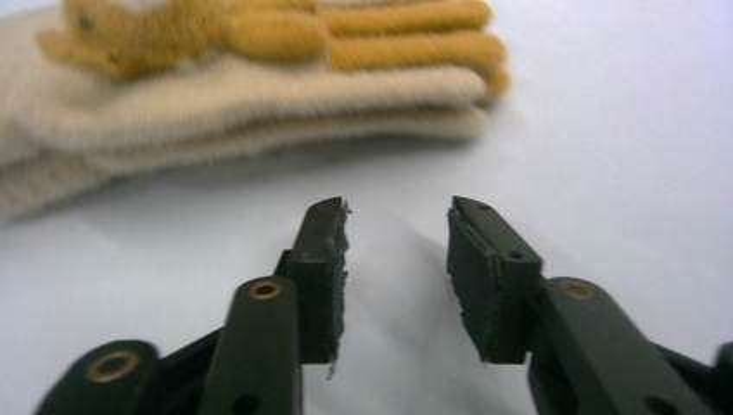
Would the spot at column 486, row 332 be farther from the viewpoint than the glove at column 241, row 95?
No.
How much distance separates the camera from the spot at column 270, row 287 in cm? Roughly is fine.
Approximately 7 cm.
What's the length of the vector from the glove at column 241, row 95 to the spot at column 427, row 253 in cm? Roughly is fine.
approx 8 cm
